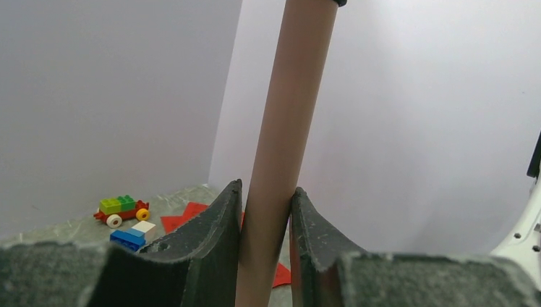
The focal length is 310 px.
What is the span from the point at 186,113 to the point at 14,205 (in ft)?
1.364

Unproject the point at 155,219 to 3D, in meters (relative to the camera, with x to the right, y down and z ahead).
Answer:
(-0.268, 0.154, 0.734)

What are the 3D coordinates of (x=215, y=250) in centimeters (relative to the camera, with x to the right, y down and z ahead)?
(-1.4, 2.5, 8.1)

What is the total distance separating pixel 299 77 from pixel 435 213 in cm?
70.2

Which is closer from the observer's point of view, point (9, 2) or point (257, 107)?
point (9, 2)

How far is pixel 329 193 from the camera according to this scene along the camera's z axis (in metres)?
0.811

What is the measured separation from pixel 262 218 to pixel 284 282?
1.761 feet

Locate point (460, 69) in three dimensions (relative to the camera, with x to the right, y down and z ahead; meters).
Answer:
(0.395, -0.175, 0.632)

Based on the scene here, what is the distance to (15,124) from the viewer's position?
0.535 m

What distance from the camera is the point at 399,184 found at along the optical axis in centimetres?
72.1

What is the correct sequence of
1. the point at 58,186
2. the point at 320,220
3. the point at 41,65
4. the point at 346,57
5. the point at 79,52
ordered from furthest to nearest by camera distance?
the point at 346,57, the point at 58,186, the point at 79,52, the point at 41,65, the point at 320,220

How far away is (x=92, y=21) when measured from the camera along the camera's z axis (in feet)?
1.910

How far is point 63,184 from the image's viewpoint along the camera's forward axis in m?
0.631

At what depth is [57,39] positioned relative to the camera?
54.5 centimetres

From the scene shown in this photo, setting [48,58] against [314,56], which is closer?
[314,56]

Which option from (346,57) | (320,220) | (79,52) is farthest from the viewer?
(346,57)

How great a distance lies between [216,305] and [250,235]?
0.045m

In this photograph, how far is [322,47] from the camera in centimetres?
11.0

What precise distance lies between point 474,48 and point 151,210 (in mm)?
801

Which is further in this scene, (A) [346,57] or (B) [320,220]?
(A) [346,57]

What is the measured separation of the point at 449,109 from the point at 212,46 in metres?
0.607

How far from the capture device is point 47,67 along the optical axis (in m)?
0.546

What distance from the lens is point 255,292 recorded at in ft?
0.435
